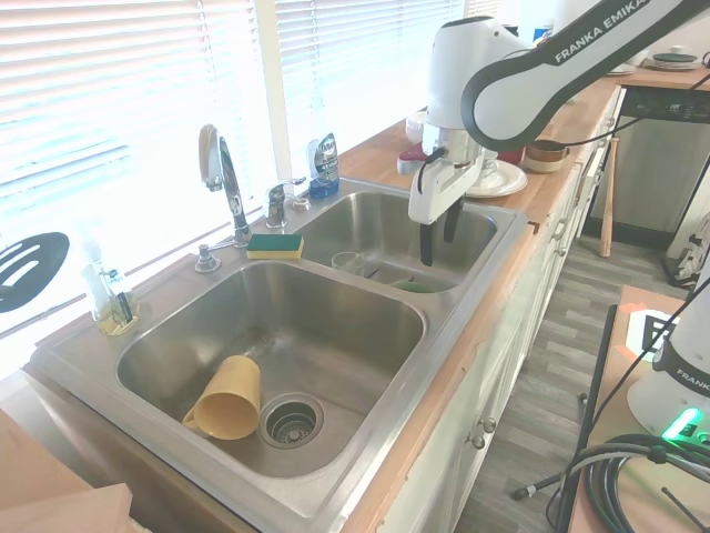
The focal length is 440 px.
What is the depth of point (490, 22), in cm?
54.3
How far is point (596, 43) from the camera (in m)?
0.43
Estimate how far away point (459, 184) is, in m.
0.69
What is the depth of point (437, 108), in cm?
60.2
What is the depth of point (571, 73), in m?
0.45
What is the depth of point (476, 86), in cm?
49.1
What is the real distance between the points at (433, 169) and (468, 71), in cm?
12.9
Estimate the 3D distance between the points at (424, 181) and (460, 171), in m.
0.11
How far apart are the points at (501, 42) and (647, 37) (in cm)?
17.4
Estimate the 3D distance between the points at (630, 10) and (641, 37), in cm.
2.7
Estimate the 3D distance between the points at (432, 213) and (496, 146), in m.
0.14
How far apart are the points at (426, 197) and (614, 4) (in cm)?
28.6
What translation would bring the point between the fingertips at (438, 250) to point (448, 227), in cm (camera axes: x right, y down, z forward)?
2.0, -4.2, 1.5
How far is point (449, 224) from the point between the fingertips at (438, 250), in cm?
5.1
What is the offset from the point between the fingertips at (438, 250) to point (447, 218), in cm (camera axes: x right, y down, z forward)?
1.7, -5.6, 0.8
